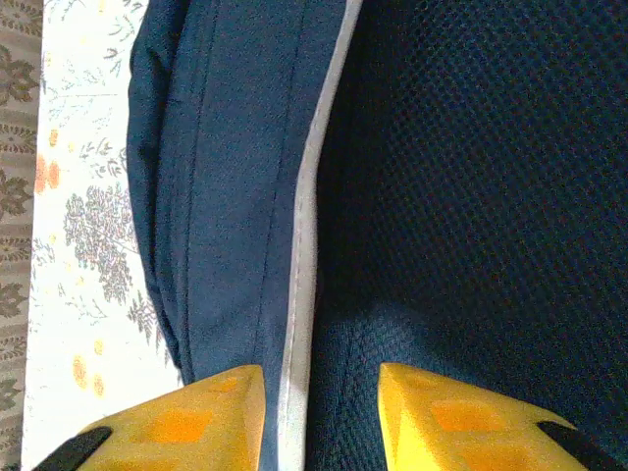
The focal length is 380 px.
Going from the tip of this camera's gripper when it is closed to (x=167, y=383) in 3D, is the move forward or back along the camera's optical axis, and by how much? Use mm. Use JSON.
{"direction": "forward", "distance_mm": 192}

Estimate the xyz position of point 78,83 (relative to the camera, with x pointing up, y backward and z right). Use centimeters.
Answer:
(14.2, -35.7, -22.4)

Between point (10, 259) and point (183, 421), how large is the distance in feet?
1.856

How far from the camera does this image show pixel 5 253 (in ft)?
1.606

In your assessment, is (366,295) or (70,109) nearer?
(366,295)

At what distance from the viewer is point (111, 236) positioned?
32.8cm

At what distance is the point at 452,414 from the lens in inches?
2.81

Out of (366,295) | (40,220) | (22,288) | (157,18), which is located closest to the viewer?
(366,295)

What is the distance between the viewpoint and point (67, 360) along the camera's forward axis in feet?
1.298

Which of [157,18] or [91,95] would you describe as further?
[91,95]

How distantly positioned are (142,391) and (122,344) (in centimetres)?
4.5

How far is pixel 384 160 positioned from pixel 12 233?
0.562m

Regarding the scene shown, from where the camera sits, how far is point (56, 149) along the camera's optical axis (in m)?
0.393

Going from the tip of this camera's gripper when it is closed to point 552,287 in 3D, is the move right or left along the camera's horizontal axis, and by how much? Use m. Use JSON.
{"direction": "right", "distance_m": 0.051}

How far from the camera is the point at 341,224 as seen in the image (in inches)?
4.53

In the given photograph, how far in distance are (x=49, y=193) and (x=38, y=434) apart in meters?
0.290

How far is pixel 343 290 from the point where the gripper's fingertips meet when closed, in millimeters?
29

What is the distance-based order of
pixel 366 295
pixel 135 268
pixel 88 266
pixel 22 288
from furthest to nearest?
pixel 22 288 → pixel 88 266 → pixel 135 268 → pixel 366 295

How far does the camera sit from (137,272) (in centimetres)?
30.4

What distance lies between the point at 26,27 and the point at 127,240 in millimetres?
343

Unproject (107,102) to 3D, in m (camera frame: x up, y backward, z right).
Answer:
(0.113, -0.325, -0.179)

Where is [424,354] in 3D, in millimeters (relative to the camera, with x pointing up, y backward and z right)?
(-32, -101, 29)

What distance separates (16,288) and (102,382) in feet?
0.875

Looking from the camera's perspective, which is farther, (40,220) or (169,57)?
(40,220)

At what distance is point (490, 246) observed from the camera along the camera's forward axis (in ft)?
0.302

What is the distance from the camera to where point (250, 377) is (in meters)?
0.081

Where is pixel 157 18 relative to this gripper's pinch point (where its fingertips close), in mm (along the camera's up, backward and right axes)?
(138, -85, -76)
